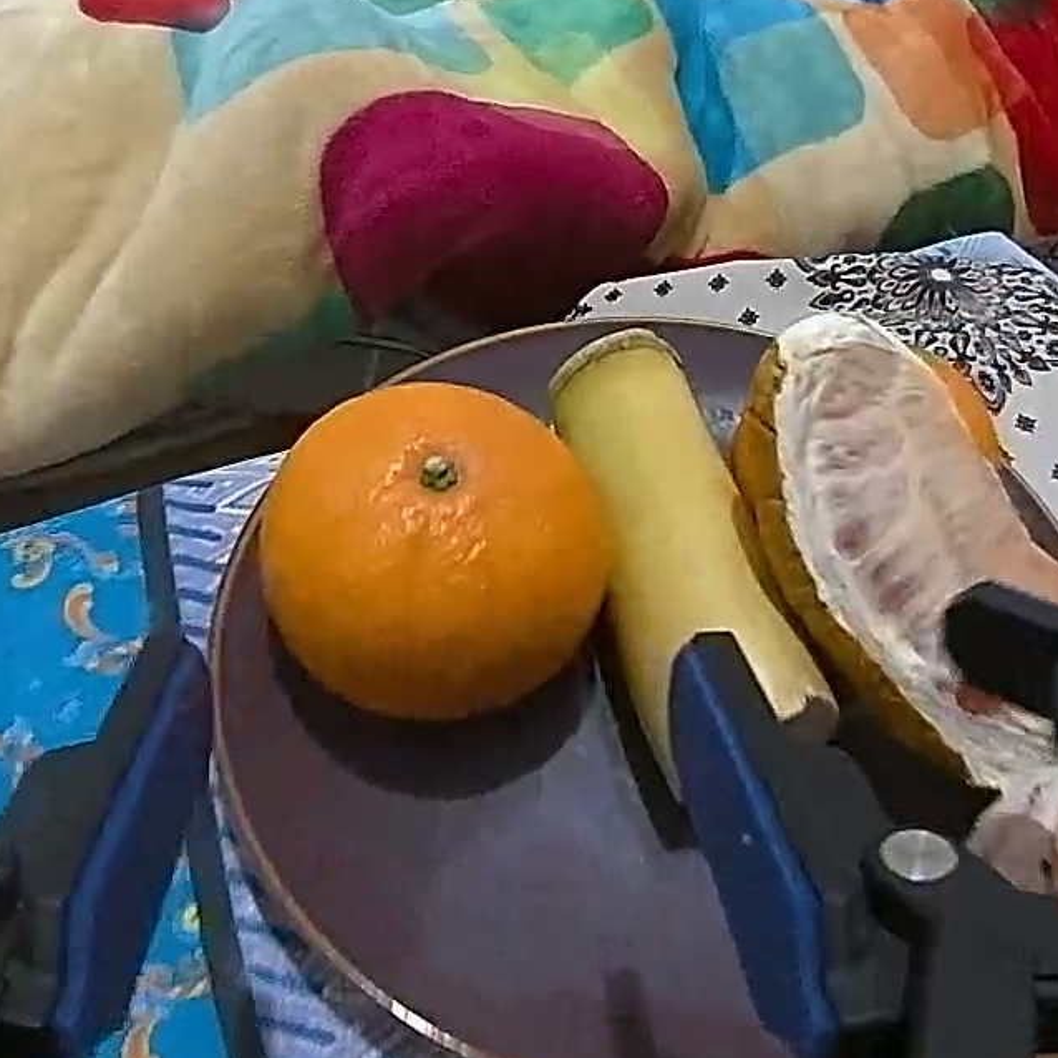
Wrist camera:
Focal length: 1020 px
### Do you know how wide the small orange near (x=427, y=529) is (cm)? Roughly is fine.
Approx. 6 centimetres.

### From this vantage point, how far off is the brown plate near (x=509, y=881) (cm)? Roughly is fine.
Approx. 18 centimetres.

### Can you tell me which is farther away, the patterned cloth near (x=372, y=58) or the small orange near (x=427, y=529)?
The patterned cloth.

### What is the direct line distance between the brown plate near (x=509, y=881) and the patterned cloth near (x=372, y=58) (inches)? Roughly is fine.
Approx. 13 inches.

